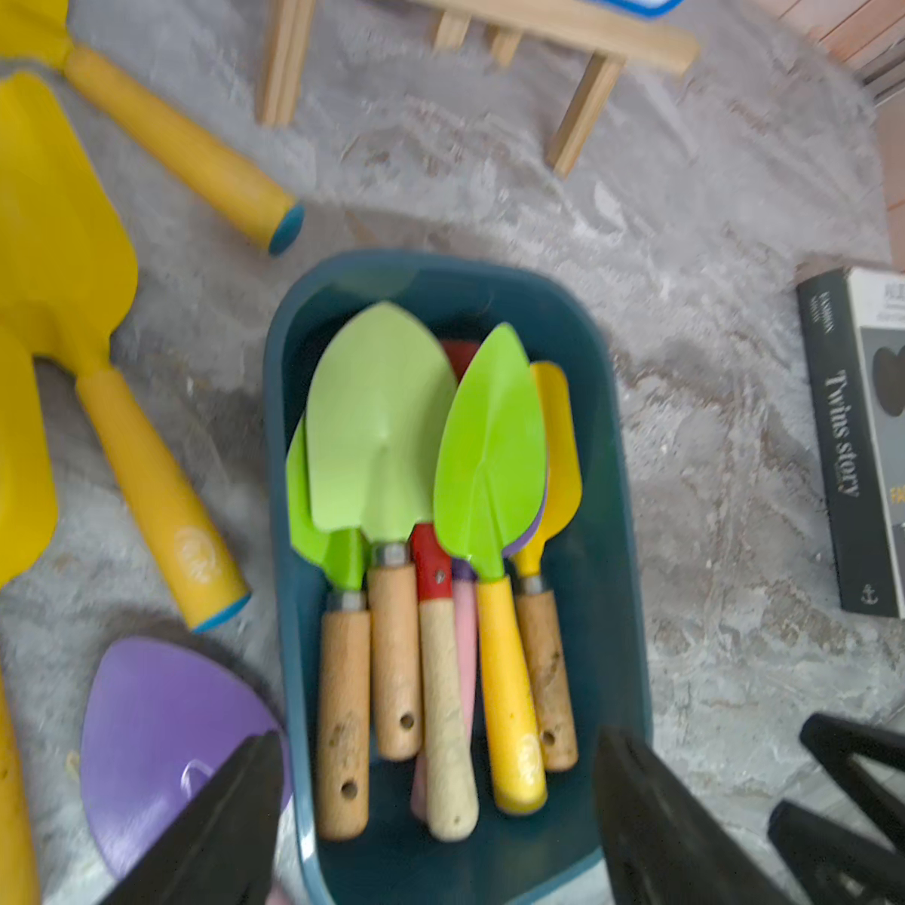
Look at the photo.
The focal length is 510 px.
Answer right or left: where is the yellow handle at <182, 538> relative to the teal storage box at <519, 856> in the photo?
left

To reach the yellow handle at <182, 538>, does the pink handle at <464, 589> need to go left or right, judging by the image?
left

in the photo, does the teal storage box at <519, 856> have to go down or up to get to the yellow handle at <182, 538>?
up

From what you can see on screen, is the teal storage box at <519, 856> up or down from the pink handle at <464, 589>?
down

